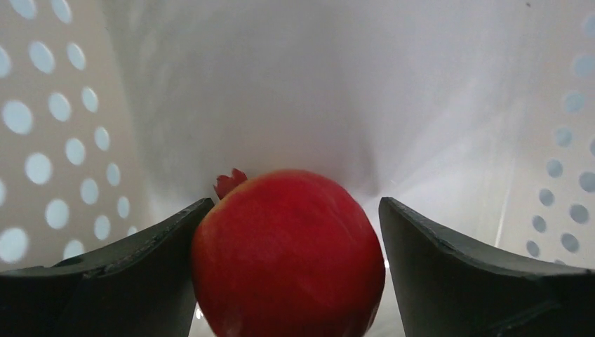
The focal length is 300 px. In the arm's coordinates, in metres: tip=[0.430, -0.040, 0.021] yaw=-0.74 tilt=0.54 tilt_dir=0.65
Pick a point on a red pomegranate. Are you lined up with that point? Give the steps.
Red pomegranate: at (288, 253)
Going straight down, the gripper lands at: (296, 207)
Error right in the image ~ -0.007 m
Error up in the image ~ 0.009 m, ignoring height (the point only appears below the landing spot because of the viewpoint)
Image right, in the arm's axes = (cos(yaw), sin(yaw)) = (cos(-0.74), sin(-0.74)) = (0.738, -0.674)
Image up, in the arm's axes = (-sin(yaw), cos(yaw)) = (0.674, 0.738)
Move = error right * image right + error up * image up = -0.007 * (0.738, -0.674) + 0.009 * (0.674, 0.738) = (0.001, 0.011) m
Goal = tip + move = (0.430, -0.040) + (0.001, 0.011) = (0.431, -0.029) m
Length of the move = sqrt(0.001**2 + 0.011**2) = 0.011 m
Lined up (within 0.02 m)? 0.011 < 0.02, so yes
